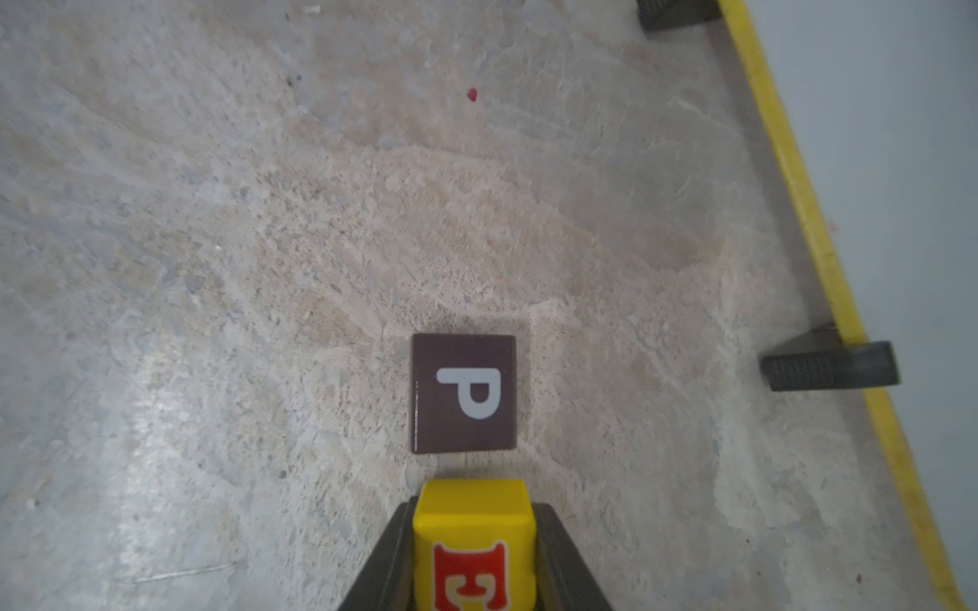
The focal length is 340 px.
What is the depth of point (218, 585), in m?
0.095
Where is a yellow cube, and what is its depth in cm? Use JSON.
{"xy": [473, 516], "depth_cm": 7.9}
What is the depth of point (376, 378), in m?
0.110
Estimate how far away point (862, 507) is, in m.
0.147
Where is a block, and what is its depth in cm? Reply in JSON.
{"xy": [463, 367], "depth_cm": 10.0}
